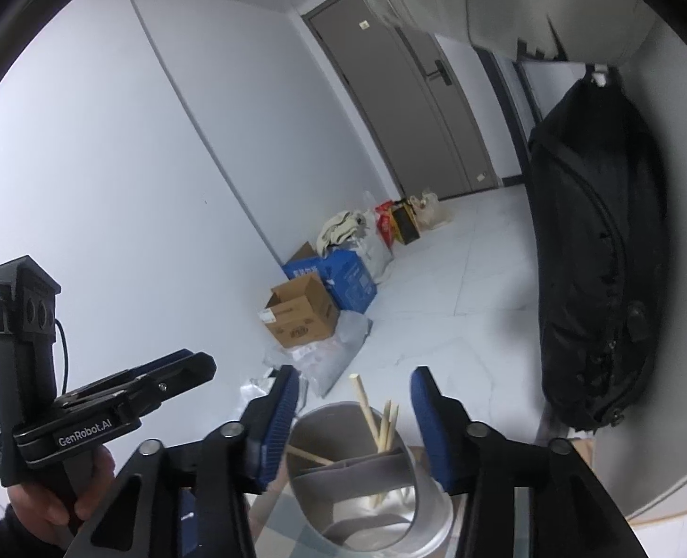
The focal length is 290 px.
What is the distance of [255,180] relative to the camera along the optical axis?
1.354 meters

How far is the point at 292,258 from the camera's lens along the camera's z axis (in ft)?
4.813

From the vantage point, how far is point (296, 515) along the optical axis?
297mm

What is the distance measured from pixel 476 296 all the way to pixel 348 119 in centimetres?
179.9

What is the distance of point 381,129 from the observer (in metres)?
2.172

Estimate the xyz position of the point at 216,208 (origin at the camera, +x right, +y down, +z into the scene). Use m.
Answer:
(-0.556, -0.312, 1.160)

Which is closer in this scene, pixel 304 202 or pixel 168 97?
pixel 168 97

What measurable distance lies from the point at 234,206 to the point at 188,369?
1228 mm

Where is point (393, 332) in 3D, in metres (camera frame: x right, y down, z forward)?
(0.214, 0.229, 1.210)

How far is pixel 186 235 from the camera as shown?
103.7 centimetres

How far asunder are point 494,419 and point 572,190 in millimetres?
717

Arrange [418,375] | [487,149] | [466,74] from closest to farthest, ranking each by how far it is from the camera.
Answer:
[418,375], [466,74], [487,149]

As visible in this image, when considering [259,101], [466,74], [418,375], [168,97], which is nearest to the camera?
[418,375]

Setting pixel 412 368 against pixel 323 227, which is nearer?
pixel 412 368

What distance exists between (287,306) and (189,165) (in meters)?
0.754

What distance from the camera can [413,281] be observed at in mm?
1471

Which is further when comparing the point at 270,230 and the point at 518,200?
the point at 518,200

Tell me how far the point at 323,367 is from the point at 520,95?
6.883 ft

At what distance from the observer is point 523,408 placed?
0.636 metres

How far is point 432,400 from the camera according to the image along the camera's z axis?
0.325 ft

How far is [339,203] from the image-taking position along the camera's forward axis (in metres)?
1.883

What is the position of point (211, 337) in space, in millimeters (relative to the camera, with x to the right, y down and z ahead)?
(-531, 225, 1059)

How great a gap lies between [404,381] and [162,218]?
110.2cm
